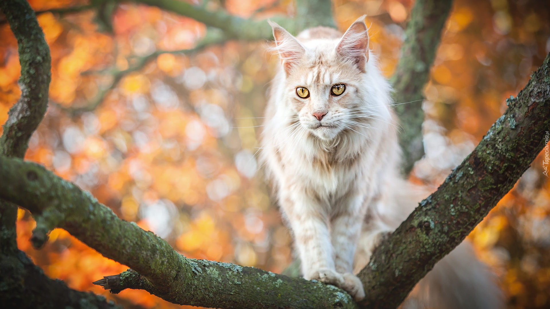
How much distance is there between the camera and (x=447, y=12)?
3.10m

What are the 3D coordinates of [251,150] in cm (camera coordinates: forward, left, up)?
(552, 37, 7)

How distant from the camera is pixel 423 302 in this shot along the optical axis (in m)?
2.78

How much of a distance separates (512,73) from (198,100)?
4864 millimetres

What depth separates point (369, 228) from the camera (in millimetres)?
2633

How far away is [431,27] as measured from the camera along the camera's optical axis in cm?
313

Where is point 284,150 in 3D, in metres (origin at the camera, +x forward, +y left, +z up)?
(2.38, -0.06, 0.02)

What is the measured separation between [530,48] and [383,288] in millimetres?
4350

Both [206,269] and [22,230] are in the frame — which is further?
[22,230]

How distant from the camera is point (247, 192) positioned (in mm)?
6074

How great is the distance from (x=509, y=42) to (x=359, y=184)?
384cm

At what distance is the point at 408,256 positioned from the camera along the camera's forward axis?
1763mm

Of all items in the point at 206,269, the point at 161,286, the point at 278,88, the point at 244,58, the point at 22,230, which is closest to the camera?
the point at 161,286

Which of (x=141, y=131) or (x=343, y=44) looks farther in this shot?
(x=141, y=131)

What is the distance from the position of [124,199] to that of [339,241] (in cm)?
415

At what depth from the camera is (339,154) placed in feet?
7.35

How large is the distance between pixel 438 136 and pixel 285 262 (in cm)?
330

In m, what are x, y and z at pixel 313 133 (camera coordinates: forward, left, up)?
(2.12, -0.23, 0.13)

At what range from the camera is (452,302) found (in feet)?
8.57

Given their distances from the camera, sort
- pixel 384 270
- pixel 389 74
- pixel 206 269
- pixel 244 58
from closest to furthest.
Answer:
pixel 206 269 < pixel 384 270 < pixel 389 74 < pixel 244 58

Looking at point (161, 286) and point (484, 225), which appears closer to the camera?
point (161, 286)

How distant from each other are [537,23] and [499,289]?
142 inches

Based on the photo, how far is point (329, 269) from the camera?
2.03 meters
